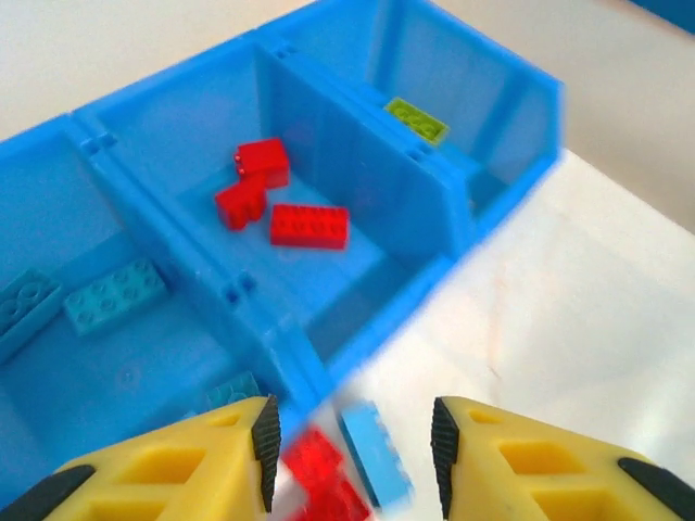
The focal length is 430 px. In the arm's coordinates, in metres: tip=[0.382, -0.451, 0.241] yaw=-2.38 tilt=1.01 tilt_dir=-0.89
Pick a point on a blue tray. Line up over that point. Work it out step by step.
Blue tray: at (112, 183)
Spot straight below the gripper: (314, 488)
Offset right in the image ≈ -0.129 m
Offset up in the image ≈ 0.150 m
Image right, in the arm's axes = (cos(yaw), sin(yaw)) = (cos(-2.38), sin(-2.38)) = (-0.724, -0.690)
Image up, in the arm's axes = (-sin(yaw), cos(yaw)) = (0.690, -0.724)
Move = offset right × image right + offset up × image up = -0.129 × (-0.724, -0.690) + 0.150 × (0.690, -0.724) = (0.197, -0.020) m
New position = tip + move = (0.382, -0.451) + (0.197, -0.020) = (0.579, -0.471) m
Length of the move = √(0.197² + (-0.020)²) = 0.198 m
Lined up already (within 0.02 m)? 0.198 ≥ 0.02, so no
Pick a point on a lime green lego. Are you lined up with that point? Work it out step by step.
Lime green lego: at (430, 129)
Spot straight below the gripper: (314, 488)
Offset right in the image ≈ 0.105 m
Offset up in the image ≈ 0.321 m
Image right, in the arm's axes = (cos(yaw), sin(yaw)) = (cos(-2.38), sin(-2.38)) = (-0.724, -0.690)
Image up, in the arm's axes = (-sin(yaw), cos(yaw)) = (0.690, -0.724)
Move = offset right × image right + offset up × image up = 0.105 × (-0.724, -0.690) + 0.321 × (0.690, -0.724) = (0.145, -0.305) m
New position = tip + move = (0.382, -0.451) + (0.145, -0.305) = (0.527, -0.756) m
Length of the move = √(0.145² + (-0.305)²) = 0.338 m
Lined up (within 0.02 m)? 0.338 ≥ 0.02, so no
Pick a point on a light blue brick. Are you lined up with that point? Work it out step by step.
Light blue brick: at (128, 290)
Spot straight below the gripper: (314, 488)
Offset right in the image ≈ -0.141 m
Offset up in the image ≈ 0.126 m
Image right, in the arm's axes = (cos(yaw), sin(yaw)) = (cos(-2.38), sin(-2.38)) = (-0.724, -0.690)
Image up, in the arm's axes = (-sin(yaw), cos(yaw)) = (0.690, -0.724)
Move = offset right × image right + offset up × image up = -0.141 × (-0.724, -0.690) + 0.126 × (0.690, -0.724) = (0.189, 0.006) m
New position = tip + move = (0.382, -0.451) + (0.189, 0.006) = (0.571, -0.445) m
Length of the move = √(0.189² + 0.006²) = 0.189 m
Lined up (within 0.02 m)? 0.189 ≥ 0.02, so no
